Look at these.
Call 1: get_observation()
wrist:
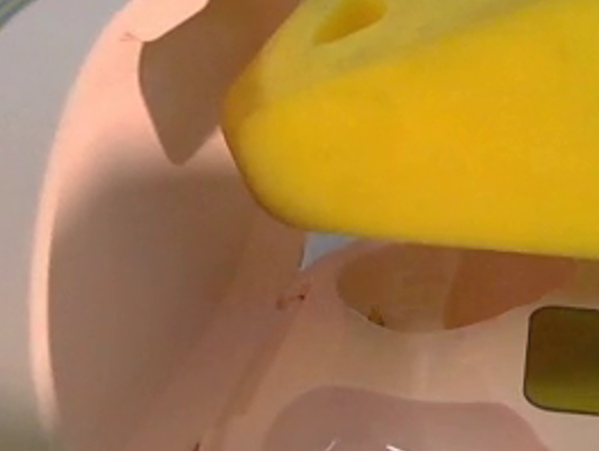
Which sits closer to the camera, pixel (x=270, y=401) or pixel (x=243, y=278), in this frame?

Pixel (x=270, y=401)

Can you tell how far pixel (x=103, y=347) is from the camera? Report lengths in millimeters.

73 millimeters

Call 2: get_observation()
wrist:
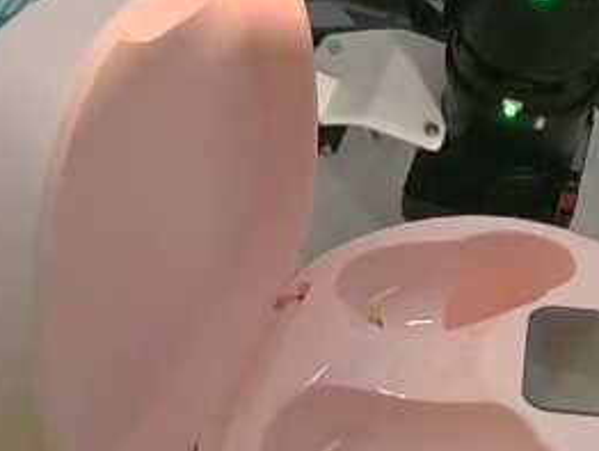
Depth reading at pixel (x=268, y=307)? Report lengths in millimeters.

98 millimeters

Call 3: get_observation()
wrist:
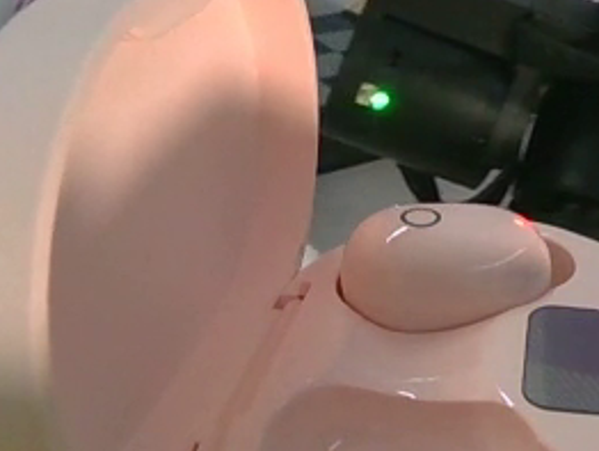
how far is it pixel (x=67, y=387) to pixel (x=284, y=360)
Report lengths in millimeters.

20 millimeters

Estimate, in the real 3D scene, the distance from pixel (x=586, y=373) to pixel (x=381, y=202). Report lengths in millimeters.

495 millimeters

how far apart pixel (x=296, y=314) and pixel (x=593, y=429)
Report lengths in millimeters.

31 millimeters

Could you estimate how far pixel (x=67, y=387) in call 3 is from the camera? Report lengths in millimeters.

68 millimeters

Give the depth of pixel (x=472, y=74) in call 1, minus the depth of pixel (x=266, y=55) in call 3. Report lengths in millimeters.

-30 millimeters

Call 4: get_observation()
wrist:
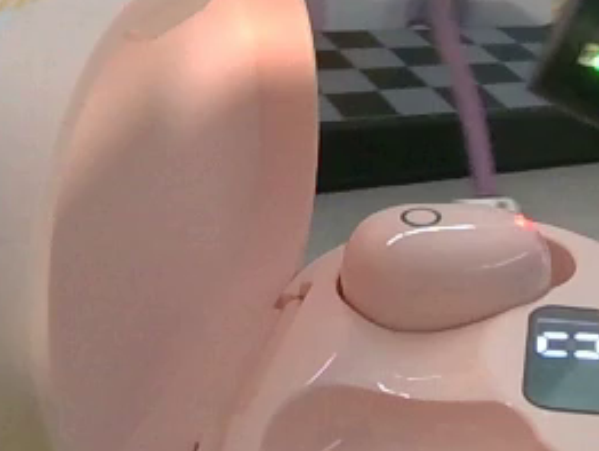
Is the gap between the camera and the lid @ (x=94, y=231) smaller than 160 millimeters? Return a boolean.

True

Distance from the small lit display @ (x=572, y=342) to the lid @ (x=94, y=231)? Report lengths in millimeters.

41 millimeters

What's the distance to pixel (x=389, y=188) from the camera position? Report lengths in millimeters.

574 millimeters

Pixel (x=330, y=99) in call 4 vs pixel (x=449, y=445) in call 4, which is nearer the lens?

Pixel (x=449, y=445) in call 4

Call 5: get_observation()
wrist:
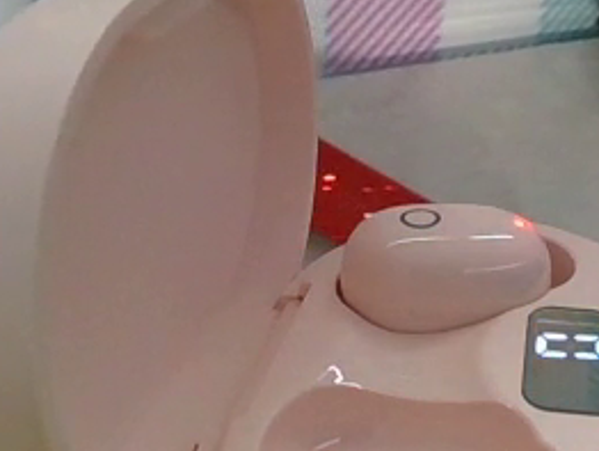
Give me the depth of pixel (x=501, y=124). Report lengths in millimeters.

529 millimeters

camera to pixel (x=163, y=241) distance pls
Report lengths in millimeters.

87 millimeters

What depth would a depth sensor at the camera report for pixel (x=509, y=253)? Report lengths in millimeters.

86 millimeters

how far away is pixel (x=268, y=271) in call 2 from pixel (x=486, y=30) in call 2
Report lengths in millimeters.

211 millimeters

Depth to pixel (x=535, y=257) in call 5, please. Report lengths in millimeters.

87 millimeters

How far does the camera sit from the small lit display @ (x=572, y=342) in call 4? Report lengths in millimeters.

78 millimeters

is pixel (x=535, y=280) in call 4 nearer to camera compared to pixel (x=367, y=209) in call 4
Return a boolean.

True

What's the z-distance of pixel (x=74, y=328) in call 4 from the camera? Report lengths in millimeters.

70 millimeters

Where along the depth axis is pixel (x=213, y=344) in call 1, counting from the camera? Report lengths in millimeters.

89 millimeters

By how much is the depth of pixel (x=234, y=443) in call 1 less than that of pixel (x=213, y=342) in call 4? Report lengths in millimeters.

21 millimeters

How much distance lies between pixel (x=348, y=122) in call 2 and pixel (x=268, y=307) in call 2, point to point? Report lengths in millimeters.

269 millimeters

